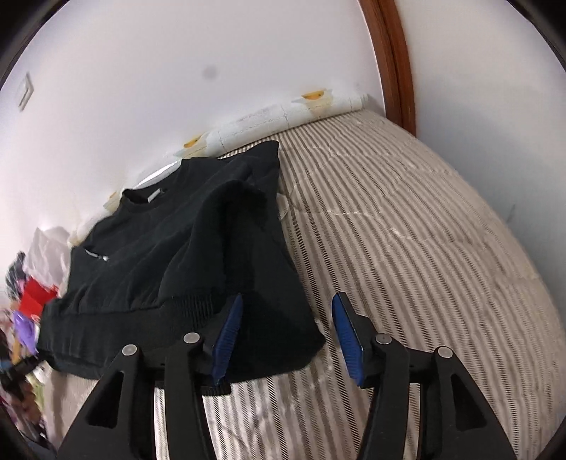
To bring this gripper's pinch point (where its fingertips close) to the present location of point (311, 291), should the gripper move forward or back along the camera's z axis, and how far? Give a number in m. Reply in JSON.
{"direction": "forward", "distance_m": 0.037}

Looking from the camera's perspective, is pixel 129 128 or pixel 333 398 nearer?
pixel 333 398

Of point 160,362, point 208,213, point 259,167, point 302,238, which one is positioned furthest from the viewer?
point 259,167

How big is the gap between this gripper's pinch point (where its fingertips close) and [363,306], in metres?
0.058

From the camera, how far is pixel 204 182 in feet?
1.029

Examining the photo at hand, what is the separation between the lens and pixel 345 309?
90mm

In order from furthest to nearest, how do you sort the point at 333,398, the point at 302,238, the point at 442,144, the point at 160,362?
the point at 442,144 → the point at 302,238 → the point at 333,398 → the point at 160,362

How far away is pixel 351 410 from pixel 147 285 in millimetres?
187

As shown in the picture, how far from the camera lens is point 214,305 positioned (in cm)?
13.1

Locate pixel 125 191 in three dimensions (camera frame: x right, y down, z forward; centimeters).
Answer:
(-35.1, -9.8, 37.0)

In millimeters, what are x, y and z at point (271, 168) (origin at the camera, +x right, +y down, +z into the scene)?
(-21, -85, 265)

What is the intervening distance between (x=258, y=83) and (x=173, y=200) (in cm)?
27.5

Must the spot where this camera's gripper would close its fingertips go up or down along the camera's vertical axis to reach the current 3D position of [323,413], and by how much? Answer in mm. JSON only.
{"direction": "down", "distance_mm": 76}

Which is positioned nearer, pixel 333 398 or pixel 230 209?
pixel 333 398

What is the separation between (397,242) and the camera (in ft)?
0.557

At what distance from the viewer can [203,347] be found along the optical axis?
71 millimetres

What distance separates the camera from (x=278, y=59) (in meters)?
0.320

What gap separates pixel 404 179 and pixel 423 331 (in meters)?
0.165

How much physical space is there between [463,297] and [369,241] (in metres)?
0.095

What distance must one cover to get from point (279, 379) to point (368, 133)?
336mm

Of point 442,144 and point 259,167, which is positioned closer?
point 259,167

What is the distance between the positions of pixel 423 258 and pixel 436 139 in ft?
1.196

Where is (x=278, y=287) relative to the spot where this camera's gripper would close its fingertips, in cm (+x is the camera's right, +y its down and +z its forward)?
(-0.7, -0.3, 1.4)

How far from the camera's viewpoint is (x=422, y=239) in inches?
6.42

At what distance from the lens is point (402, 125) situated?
1.348 ft

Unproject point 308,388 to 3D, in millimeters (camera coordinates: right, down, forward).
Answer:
(14, 100, 119)

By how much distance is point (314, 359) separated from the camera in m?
0.131
